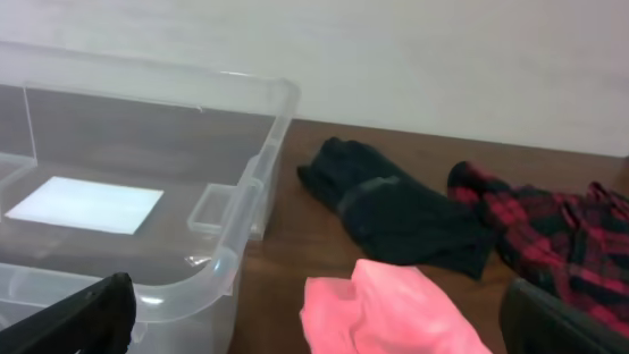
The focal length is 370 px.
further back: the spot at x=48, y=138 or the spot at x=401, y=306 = the spot at x=48, y=138
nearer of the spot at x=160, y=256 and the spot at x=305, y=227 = the spot at x=160, y=256
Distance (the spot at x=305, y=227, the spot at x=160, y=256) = 5.5 inches
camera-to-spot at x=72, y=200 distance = 14.4 inches
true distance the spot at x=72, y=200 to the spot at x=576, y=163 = 27.4 inches
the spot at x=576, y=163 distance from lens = 22.9 inches
